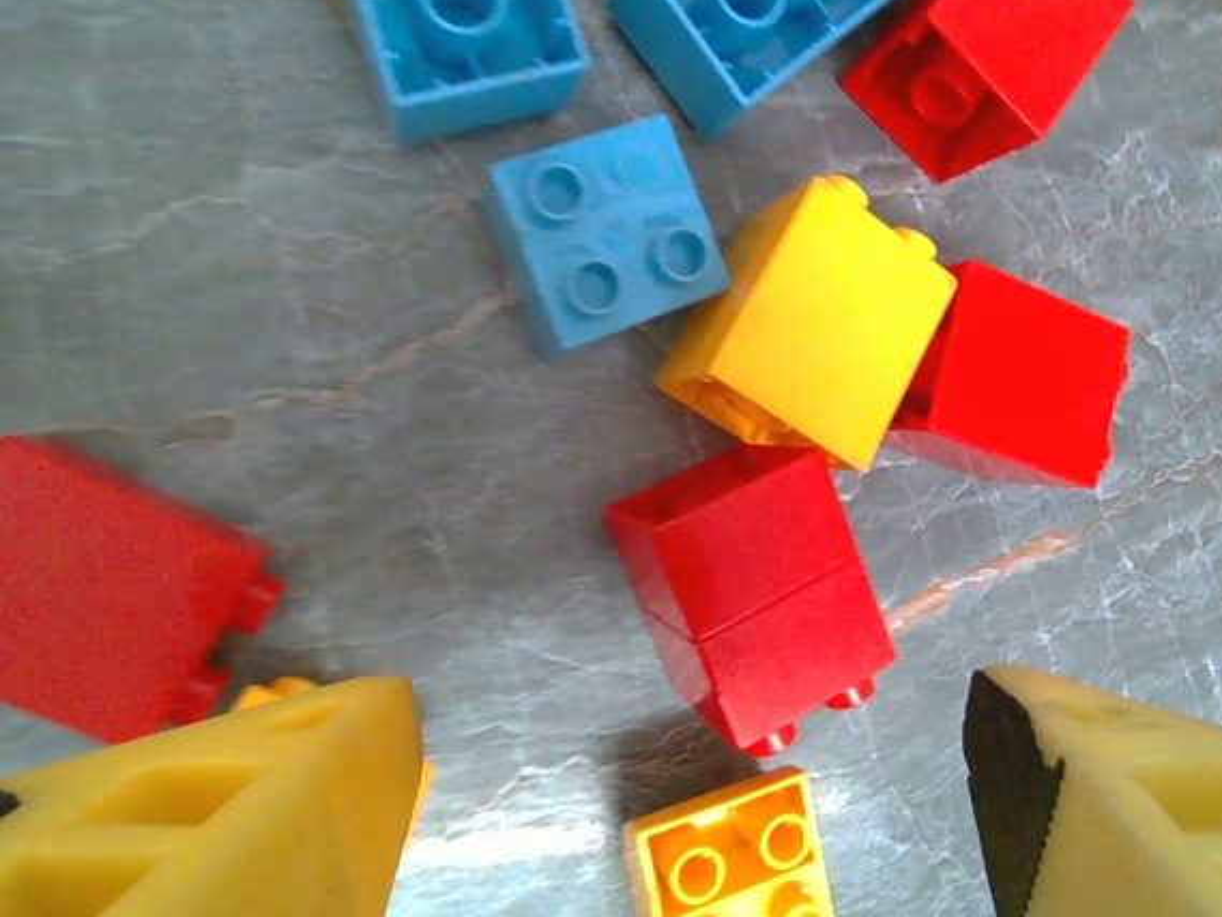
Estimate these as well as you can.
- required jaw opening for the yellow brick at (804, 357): 34 mm
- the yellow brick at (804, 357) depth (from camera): 136 mm
